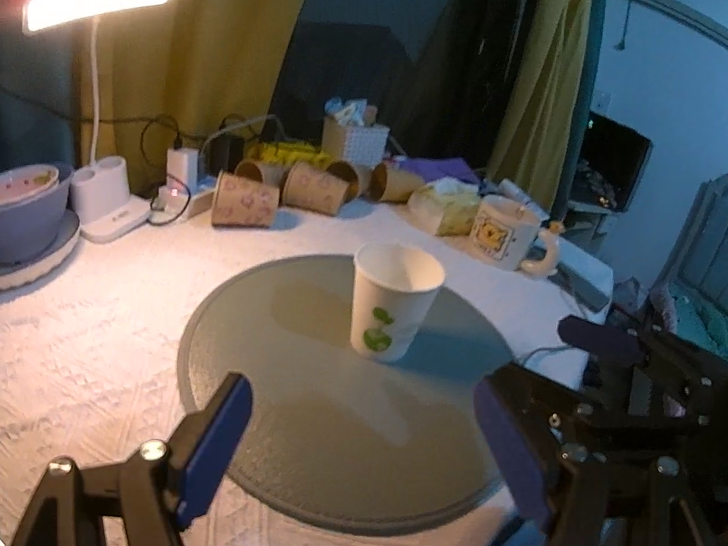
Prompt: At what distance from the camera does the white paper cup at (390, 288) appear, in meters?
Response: 0.246

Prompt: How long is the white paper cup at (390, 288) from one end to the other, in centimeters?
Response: 9.8

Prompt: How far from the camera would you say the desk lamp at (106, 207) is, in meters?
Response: 0.367

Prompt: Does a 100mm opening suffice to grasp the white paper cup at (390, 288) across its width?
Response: yes

